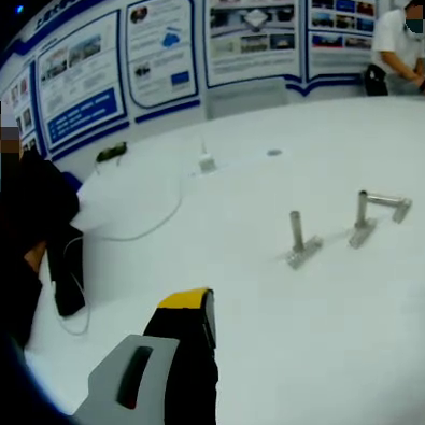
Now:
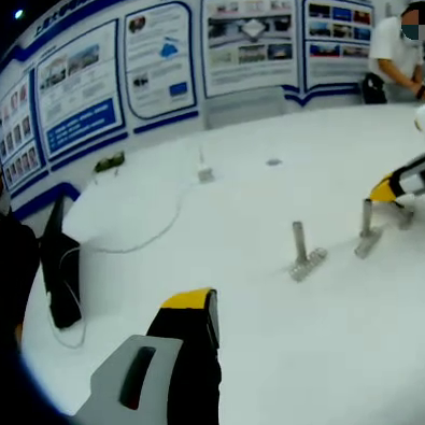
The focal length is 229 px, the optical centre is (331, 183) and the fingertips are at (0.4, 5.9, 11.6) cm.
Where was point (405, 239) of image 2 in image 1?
[399, 231]
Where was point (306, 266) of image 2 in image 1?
[303, 254]
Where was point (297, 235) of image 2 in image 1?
[294, 223]
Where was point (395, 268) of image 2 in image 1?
[388, 260]
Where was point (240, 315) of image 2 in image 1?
[238, 302]
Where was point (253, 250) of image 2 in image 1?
[252, 238]
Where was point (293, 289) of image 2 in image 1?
[289, 278]
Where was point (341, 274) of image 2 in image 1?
[336, 264]
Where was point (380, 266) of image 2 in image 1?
[374, 257]
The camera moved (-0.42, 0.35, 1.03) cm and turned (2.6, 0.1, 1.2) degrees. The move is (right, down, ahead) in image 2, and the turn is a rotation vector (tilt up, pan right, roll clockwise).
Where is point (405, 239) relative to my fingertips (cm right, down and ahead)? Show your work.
Same point in image 1: (399, 231)
Lens distortion: small
Without the rotation = (399, 231) rotated by (-2.6, -0.1, -1.2) degrees = (400, 240)
Disparity in x = 400 - 405 = -5 px, too small to triangulate
Depth ≈ 29.9 cm
Right of the camera ≈ 10.1 cm
Down from the camera ≈ 7.8 cm
From the fingertips = (right, down, depth) - fingertips = (10.1, 7.8, 29.9) - (0.4, 5.9, 11.6) = (9.7, 1.9, 18.3) cm
Would closing now pinch that exact spot? no
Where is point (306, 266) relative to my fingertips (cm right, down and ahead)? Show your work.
Same point in image 1: (303, 254)
Lens distortion: small
Without the rotation = (303, 254) rotated by (-2.6, -0.1, -1.2) degrees = (304, 266)
Disparity in x = 304 - 306 = -2 px, too small to triangulate
Depth ≈ 26.1 cm
Right of the camera ≈ -3.1 cm
Down from the camera ≈ 10.0 cm
From the fingertips = (right, down, depth) - fingertips = (-3.1, 10.0, 26.1) - (0.4, 5.9, 11.6) = (-3.5, 4.1, 14.5) cm
Would closing now pinch that exact spot? no
